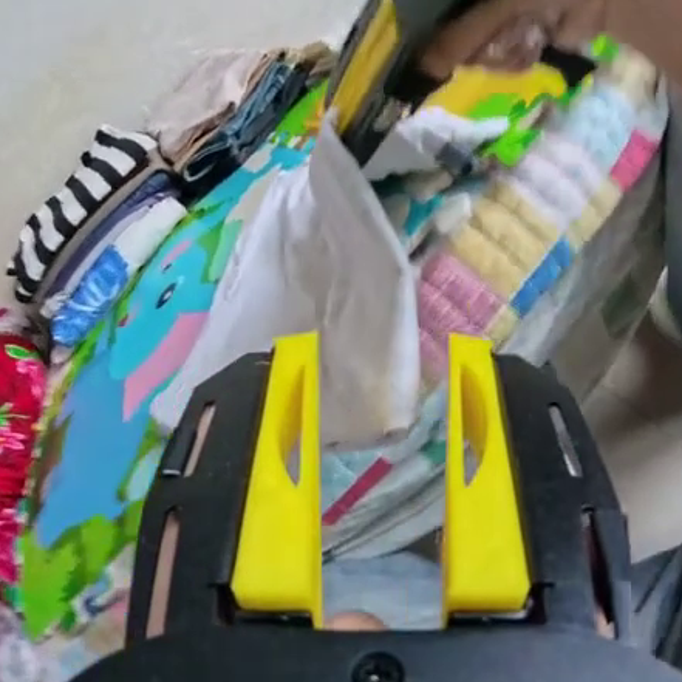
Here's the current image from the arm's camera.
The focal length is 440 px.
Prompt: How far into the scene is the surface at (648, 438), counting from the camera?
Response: Around 0.734 m.

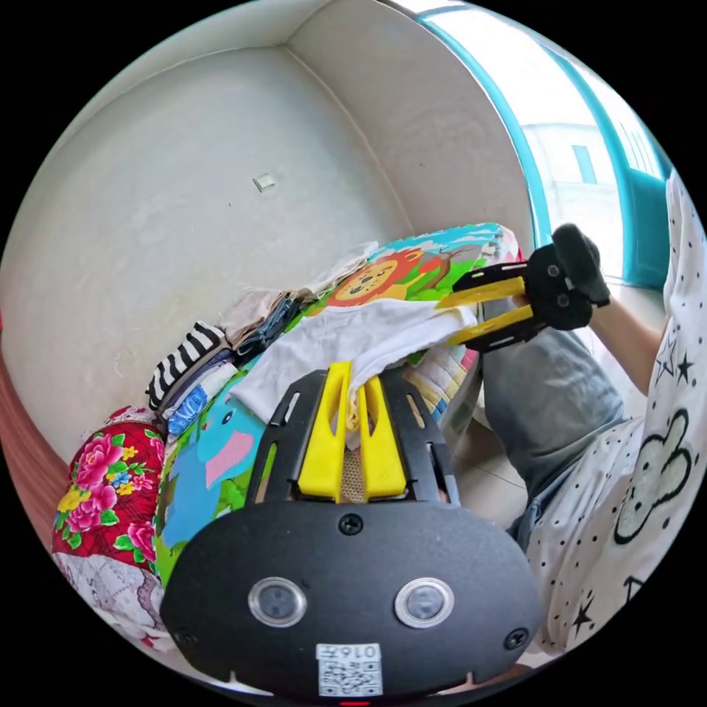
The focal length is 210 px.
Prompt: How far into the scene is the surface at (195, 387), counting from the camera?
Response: Around 0.723 m.

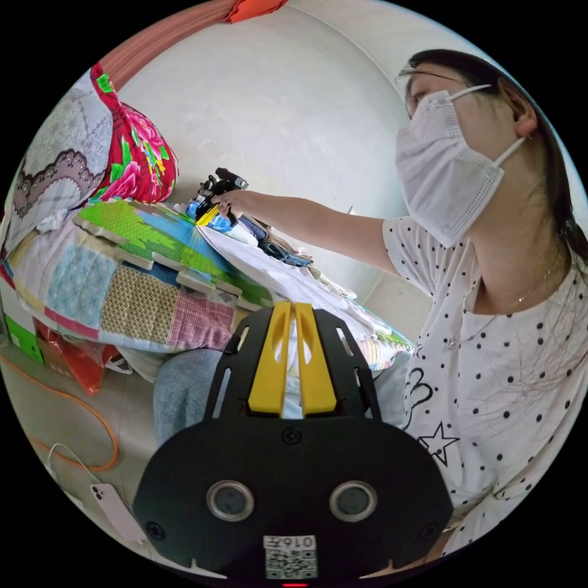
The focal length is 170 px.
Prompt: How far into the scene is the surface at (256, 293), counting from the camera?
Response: Around 0.287 m.

